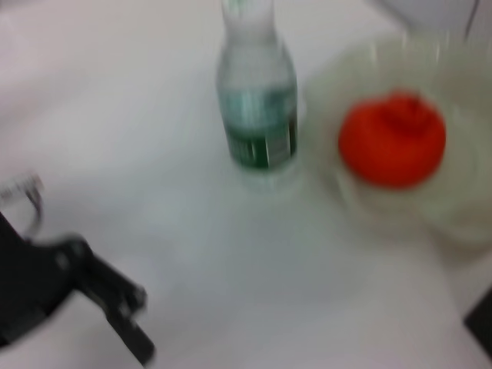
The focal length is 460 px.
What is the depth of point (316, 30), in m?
0.540
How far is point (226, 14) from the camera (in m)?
0.290
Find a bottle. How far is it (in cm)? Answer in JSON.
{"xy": [257, 81], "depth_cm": 31.1}
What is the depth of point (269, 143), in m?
0.347
